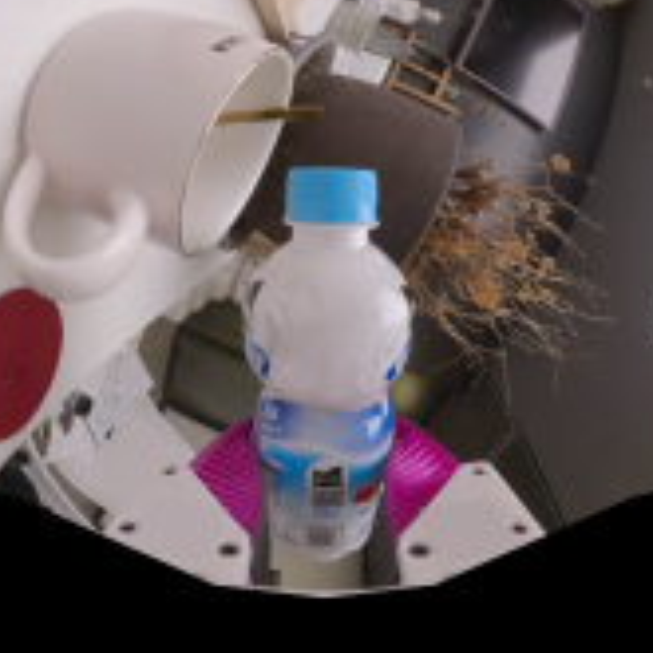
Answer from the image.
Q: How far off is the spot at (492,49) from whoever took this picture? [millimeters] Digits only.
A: 1651
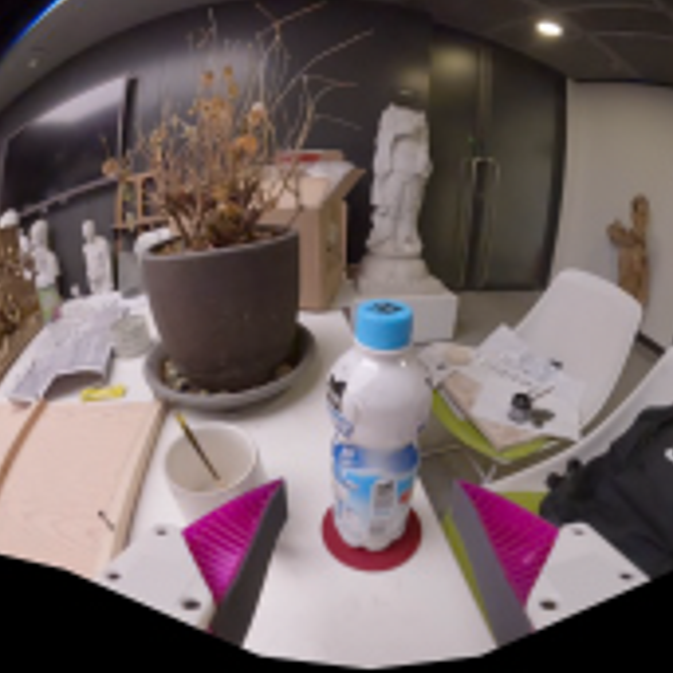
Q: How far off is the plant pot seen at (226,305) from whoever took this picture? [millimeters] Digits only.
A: 382
